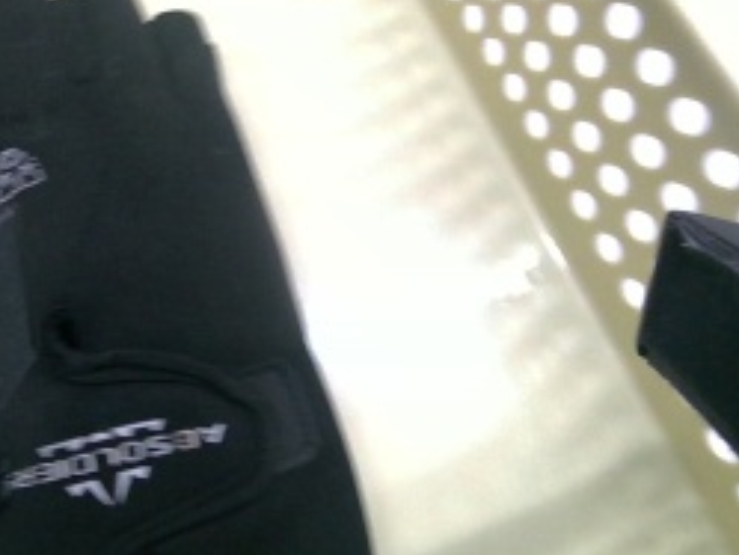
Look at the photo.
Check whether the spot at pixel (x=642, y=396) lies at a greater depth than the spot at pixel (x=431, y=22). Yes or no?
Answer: no
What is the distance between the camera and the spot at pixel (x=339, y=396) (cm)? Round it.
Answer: 18
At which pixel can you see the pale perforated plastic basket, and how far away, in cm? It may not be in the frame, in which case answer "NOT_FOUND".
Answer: (x=618, y=84), 17cm
